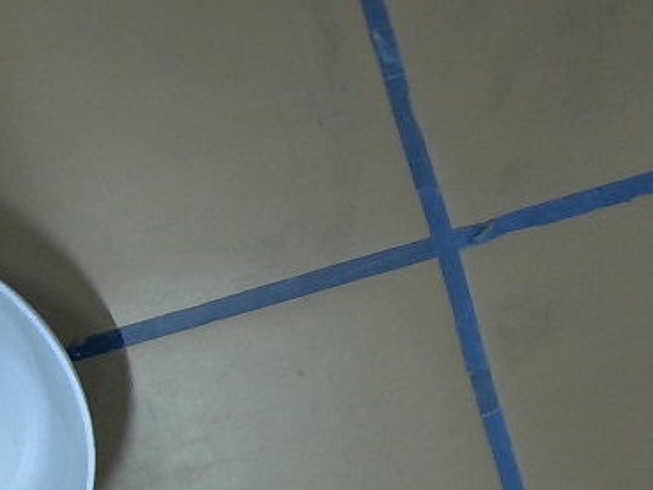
The surface at column 576, row 145 — depth (cm)? Format: JSON

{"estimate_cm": 35.6}

Given 20 centimetres, is the surface at column 632, row 425 nearer the camera than that? Format: JSON

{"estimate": false}

Say how far the surface at column 643, row 405 is from the surface at column 39, row 27. [cm] Format: JSON

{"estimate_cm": 32.2}

Camera distance of the surface at column 39, row 27 (cm)? Format: JSON

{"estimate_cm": 36.3}

What's the distance from my viewpoint to the surface at column 643, row 405 (cm)? Format: JSON

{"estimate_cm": 37.9}

Tell me the distance between the camera and the surface at column 291, row 259. [cm] Format: JSON

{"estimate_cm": 37.7}

So how far away from us is the surface at column 397, row 25 in this picture (cm)? Format: JSON

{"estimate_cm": 35.1}

What's the as-the-crow-flies distance from the surface at column 291, row 259 to the surface at column 576, row 145 (cm)? Format: JSON

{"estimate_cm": 13.6}

